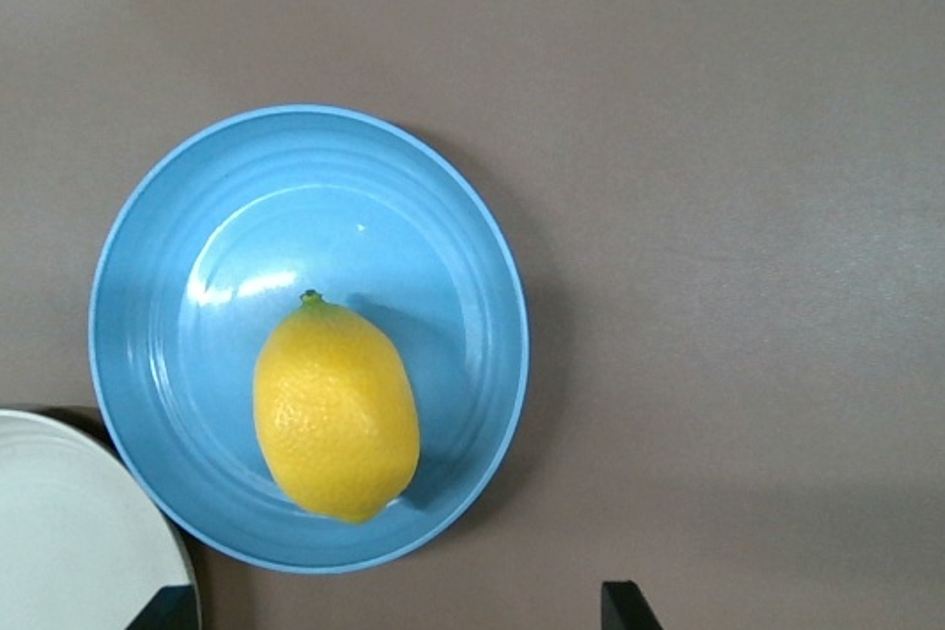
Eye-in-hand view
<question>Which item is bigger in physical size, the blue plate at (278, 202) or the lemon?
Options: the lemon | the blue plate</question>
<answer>the blue plate</answer>
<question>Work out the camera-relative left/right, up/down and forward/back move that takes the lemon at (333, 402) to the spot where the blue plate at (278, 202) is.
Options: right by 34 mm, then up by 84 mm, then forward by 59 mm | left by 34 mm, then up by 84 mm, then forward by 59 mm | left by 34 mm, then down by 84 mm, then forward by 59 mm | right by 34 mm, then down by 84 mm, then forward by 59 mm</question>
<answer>left by 34 mm, then up by 84 mm, then forward by 59 mm</answer>
